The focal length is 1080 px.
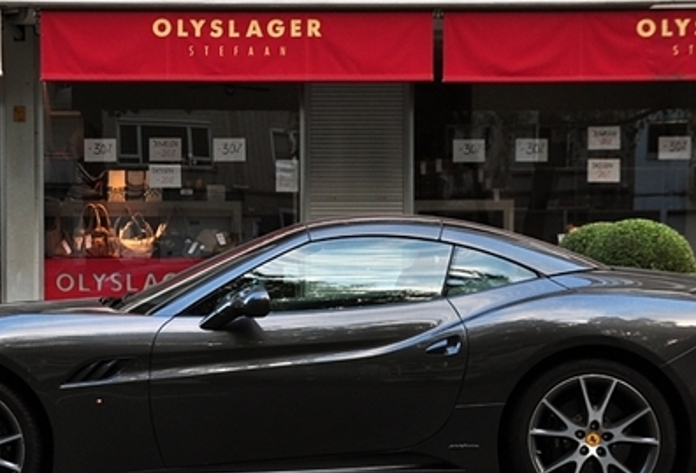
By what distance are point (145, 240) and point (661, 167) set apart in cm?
611

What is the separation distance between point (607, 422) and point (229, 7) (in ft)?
25.0

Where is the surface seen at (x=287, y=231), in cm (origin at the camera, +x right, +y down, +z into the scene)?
(-32, -3, 567)

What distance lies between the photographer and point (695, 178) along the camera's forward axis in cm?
1298

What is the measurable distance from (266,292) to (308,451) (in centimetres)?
78

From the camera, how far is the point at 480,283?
216 inches

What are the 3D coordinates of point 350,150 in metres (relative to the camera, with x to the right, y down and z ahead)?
(0.03, -0.99, 12.53)

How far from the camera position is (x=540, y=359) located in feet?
17.2

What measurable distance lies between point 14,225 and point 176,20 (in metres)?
2.98

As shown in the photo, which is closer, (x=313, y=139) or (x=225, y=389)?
(x=225, y=389)

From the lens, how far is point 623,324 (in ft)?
17.4

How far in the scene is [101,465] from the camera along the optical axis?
5043 millimetres

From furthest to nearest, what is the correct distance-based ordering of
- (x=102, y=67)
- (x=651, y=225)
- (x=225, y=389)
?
(x=102, y=67) > (x=651, y=225) > (x=225, y=389)

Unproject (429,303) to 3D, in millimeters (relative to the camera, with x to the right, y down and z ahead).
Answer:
(399, 328, 5351)

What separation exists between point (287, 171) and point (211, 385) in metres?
7.65

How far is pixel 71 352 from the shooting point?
504 cm

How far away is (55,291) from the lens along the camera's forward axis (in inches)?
482

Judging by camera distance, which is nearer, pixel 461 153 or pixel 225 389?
pixel 225 389

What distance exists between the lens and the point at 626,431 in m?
5.29

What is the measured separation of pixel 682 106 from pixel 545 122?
5.26 ft

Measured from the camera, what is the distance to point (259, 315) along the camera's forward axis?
16.5 ft

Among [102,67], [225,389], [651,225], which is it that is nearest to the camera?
[225,389]

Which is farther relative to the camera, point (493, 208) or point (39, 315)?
point (493, 208)
